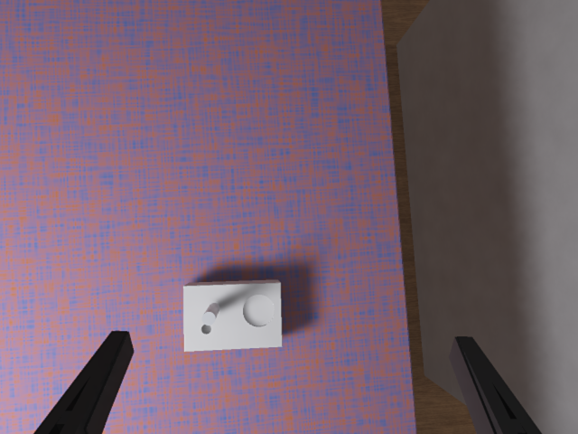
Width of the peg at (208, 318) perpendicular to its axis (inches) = 0.4
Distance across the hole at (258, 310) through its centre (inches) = 1.2
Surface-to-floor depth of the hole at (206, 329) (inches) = 0.3
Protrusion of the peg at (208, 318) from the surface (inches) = 2.4
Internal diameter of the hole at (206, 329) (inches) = 0.4
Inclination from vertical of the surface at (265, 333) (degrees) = 90
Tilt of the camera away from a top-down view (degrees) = 7
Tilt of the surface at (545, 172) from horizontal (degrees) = 90
